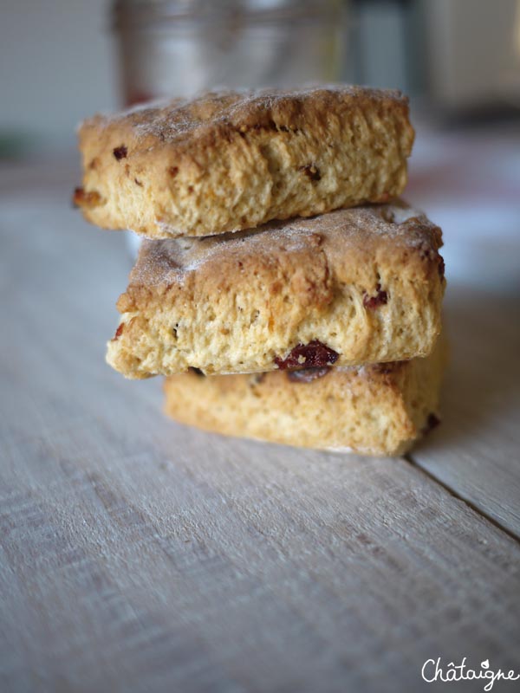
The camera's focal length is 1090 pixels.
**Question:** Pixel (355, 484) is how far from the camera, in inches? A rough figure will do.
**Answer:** ~9 in

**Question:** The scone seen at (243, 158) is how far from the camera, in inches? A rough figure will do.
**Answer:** ~8 in

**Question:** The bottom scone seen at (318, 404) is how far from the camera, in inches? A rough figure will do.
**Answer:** ~9 in

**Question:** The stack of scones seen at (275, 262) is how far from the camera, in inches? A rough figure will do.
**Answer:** ~8 in

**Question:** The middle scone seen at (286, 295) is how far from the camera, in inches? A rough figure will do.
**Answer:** ~8 in

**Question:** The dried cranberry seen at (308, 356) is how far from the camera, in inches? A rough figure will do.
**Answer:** ~8 in

